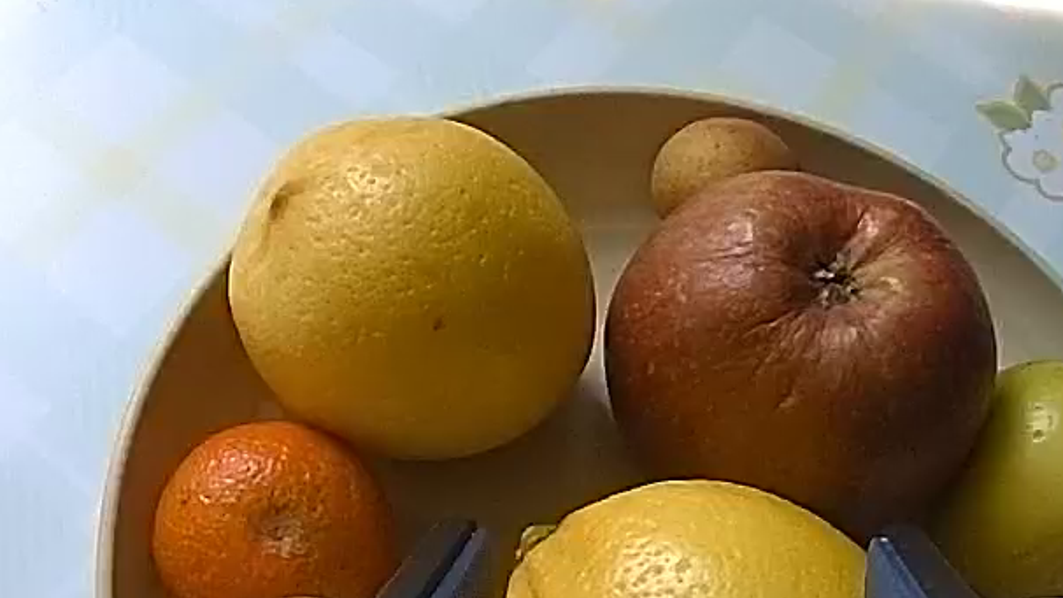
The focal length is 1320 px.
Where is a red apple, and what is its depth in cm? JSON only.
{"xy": [799, 332], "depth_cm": 19.9}
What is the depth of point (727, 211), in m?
0.210
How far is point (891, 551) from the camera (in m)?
0.137
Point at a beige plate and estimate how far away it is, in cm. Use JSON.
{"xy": [593, 142], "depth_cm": 25.4}
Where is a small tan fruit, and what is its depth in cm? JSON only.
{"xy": [730, 135], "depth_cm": 25.5}
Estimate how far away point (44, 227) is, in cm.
23.7
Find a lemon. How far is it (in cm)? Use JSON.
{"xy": [409, 277], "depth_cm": 19.0}
